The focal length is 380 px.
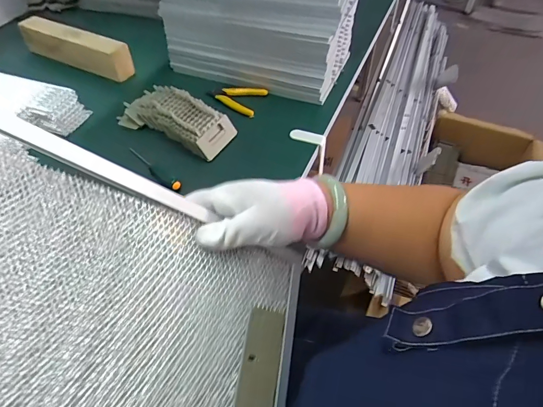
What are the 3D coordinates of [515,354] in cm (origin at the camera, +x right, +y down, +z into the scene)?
(12.7, 7.9, 19.7)

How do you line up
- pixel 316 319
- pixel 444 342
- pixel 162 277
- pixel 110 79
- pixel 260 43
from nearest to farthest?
1. pixel 444 342
2. pixel 162 277
3. pixel 316 319
4. pixel 260 43
5. pixel 110 79

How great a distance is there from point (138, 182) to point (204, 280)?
0.095 m

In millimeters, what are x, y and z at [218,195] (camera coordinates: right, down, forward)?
(-45, -7, 319)

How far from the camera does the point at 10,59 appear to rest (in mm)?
885

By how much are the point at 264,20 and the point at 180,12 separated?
0.555 feet

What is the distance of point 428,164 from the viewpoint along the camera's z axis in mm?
772

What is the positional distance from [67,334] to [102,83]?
2.256 feet

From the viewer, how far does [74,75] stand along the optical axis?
2.700 ft

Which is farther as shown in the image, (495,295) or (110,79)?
(110,79)

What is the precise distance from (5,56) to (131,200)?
0.884m

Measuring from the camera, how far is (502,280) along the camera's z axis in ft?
0.785

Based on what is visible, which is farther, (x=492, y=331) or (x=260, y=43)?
(x=260, y=43)

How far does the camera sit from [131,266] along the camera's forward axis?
0.907ft

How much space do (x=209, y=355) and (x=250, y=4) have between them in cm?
56.7

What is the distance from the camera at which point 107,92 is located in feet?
2.595

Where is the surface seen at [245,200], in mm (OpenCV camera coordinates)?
(-22, -2, 320)

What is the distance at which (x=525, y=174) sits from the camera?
1.046ft

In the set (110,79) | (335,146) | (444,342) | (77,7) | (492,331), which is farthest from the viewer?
(335,146)

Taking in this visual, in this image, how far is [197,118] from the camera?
634mm

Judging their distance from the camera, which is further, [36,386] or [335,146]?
[335,146]

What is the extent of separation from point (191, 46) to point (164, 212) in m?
0.562

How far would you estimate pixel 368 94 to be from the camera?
0.952 metres
